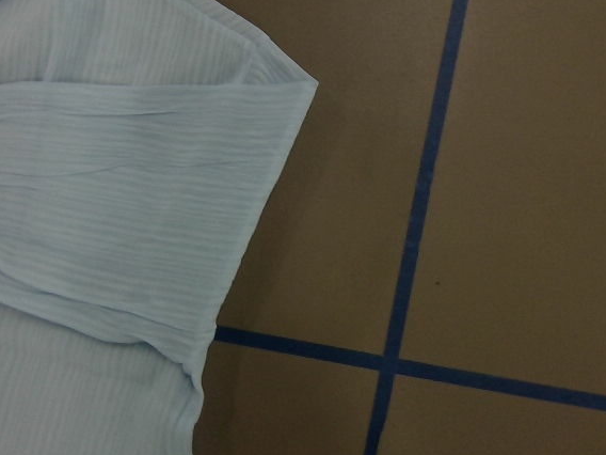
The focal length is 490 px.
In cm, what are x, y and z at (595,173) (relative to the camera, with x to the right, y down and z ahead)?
(19.1, -3.5, 31.9)

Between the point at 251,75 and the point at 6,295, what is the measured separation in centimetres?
20.5

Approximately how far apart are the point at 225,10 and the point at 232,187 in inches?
4.65

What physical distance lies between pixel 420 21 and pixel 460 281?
17.2 centimetres

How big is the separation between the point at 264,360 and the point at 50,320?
13.4 cm

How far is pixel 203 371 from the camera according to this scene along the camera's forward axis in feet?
1.04

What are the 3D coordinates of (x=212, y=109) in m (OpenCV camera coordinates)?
(-0.058, -0.075, 0.314)

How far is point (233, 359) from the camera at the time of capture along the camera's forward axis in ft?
1.04

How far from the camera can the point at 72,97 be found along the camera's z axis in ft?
1.04

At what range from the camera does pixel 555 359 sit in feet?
1.04

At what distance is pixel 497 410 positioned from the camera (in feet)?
1.04

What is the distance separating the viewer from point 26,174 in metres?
0.32

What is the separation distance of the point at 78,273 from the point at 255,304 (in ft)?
0.36

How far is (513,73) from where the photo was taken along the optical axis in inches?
12.60

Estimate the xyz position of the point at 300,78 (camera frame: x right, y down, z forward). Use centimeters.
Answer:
(-0.2, -9.7, 31.9)

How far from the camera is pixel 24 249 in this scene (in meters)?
0.31

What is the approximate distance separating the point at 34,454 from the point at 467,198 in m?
0.32

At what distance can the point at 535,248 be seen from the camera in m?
0.32
